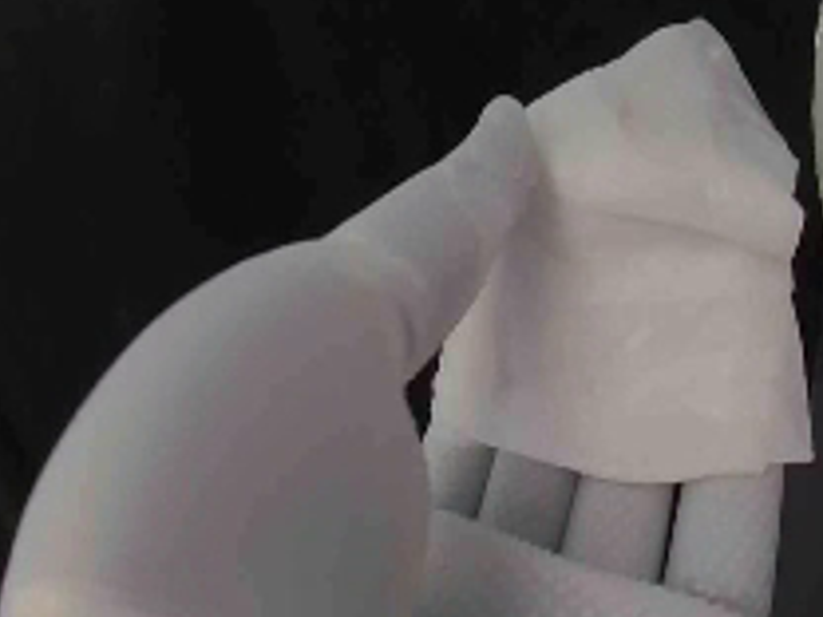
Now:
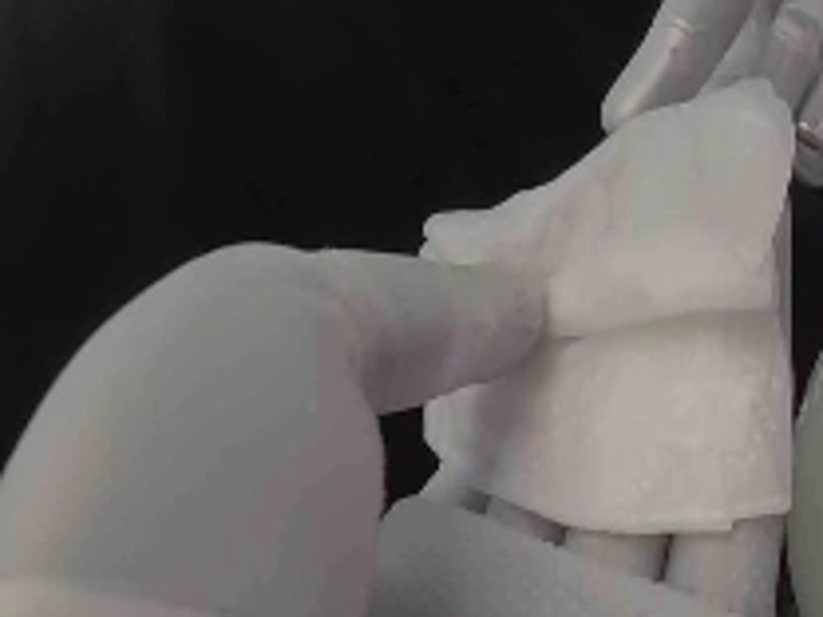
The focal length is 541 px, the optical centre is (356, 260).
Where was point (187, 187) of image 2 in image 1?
[163, 37]
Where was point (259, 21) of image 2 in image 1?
out of view
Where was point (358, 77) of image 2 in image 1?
out of view
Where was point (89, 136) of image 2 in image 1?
[58, 29]
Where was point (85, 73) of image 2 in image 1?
out of view
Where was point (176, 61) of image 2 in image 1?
out of view
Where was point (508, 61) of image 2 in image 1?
out of view
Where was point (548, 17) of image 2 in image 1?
out of view
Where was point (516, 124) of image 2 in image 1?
out of view
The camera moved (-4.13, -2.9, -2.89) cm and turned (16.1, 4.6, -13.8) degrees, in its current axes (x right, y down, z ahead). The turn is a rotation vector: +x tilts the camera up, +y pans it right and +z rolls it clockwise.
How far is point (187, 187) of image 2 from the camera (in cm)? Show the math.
Match in image 1: (163, 37)
Lens distortion: too large to triangulate
Depth ~ 78.7 cm
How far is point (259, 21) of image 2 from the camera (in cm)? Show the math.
Match in image 1: out of view, so can't triangulate
Depth ~ 94.0 cm
